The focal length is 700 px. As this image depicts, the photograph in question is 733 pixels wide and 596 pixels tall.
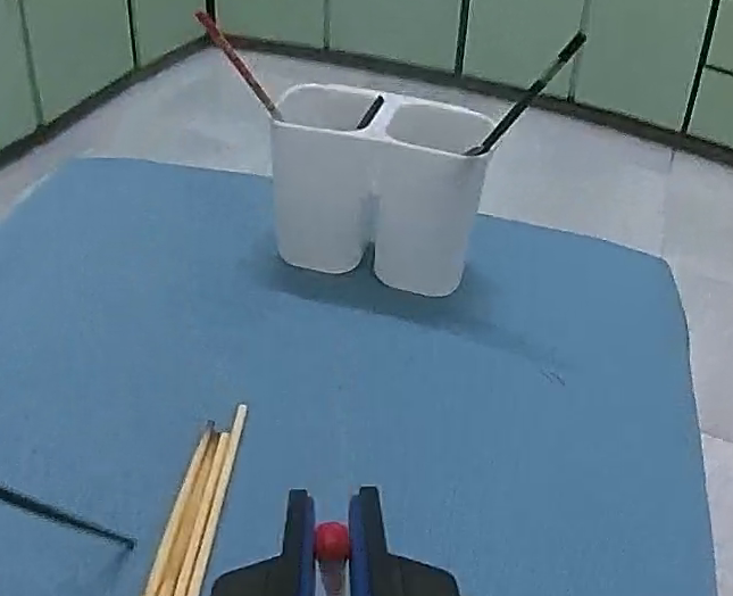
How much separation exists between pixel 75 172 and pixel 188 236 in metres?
0.175

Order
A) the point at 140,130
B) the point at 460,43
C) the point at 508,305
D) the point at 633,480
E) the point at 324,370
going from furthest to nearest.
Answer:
1. the point at 460,43
2. the point at 140,130
3. the point at 508,305
4. the point at 324,370
5. the point at 633,480

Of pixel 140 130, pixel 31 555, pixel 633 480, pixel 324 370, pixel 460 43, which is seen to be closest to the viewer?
pixel 31 555

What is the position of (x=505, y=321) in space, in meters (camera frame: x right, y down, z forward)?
(0.100, 0.016, 0.496)

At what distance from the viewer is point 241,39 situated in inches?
94.35

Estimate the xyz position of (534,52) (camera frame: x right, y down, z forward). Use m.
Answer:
(0.519, -0.751, 2.009)

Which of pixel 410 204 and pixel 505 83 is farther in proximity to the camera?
pixel 505 83

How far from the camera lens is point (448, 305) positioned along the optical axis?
50.5 cm

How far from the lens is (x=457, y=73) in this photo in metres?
2.153

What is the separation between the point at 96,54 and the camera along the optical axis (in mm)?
1885

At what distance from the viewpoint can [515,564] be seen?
0.341m

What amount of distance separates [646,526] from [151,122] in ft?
6.026

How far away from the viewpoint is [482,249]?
56.3cm

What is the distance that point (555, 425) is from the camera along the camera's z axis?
0.420 m

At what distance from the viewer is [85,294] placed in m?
0.493

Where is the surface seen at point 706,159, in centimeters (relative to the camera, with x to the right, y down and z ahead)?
(105.3, -43.4, 195.3)

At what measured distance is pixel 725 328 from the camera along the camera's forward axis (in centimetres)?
132.1

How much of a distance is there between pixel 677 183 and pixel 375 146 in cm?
162.3

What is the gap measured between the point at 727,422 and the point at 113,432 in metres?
1.087

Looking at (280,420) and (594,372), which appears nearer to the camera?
(280,420)

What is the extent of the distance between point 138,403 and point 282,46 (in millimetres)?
2165

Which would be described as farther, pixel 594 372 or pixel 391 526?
pixel 594 372

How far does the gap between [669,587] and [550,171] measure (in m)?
1.571
